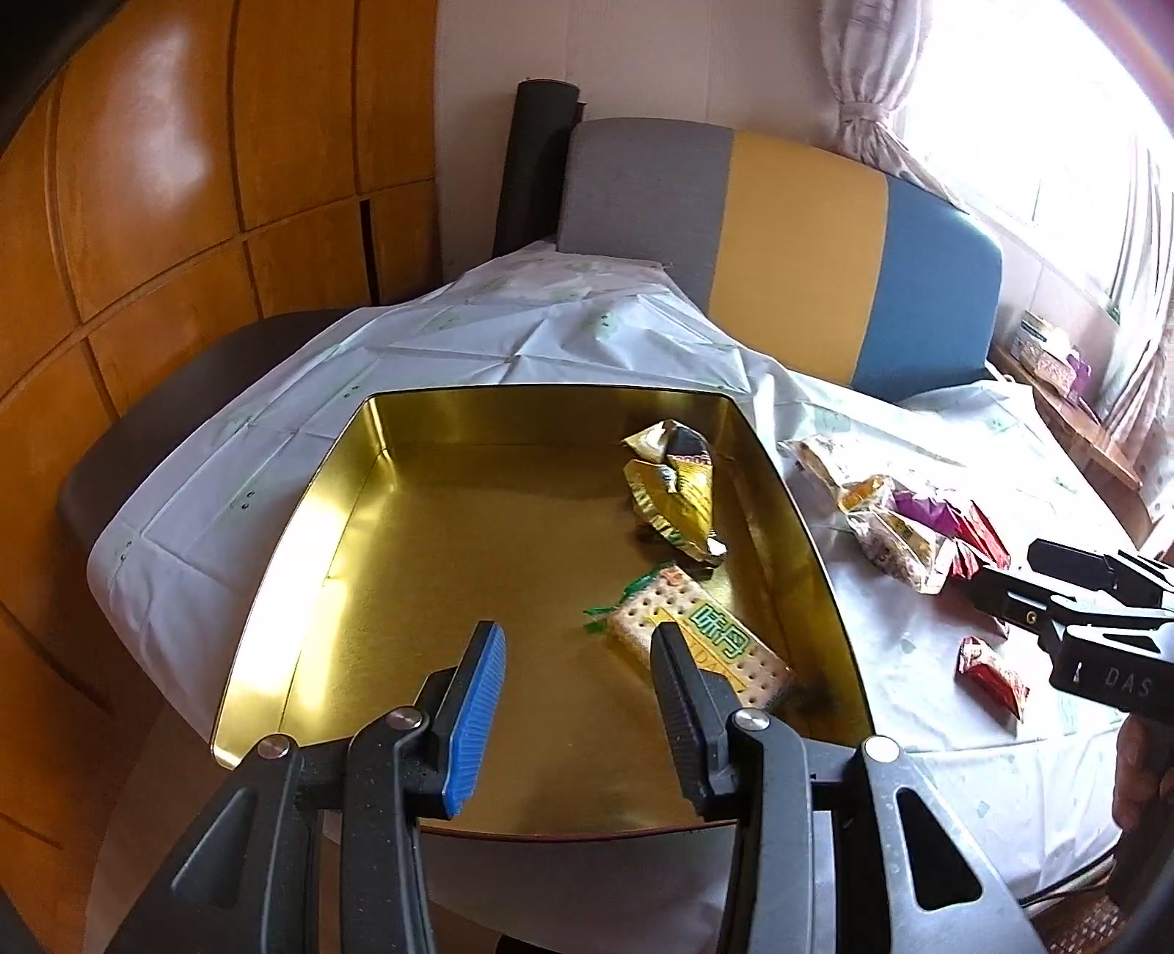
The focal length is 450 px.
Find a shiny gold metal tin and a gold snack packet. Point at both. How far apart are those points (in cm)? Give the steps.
Shiny gold metal tin: pixel (454, 508), depth ≈ 29.2 cm
Gold snack packet: pixel (670, 481), depth ≈ 24.9 cm
Offset in the image plane ≈ 13.4 cm
Depth offset = 29.2 - 24.9 = 4.3 cm
Total distance = √(offset in the image plane² + depth offset²) = √(13.4² + 4.3²) = 14.1 cm
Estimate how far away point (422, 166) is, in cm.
100.3
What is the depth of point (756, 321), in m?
0.89
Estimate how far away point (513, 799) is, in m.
0.17
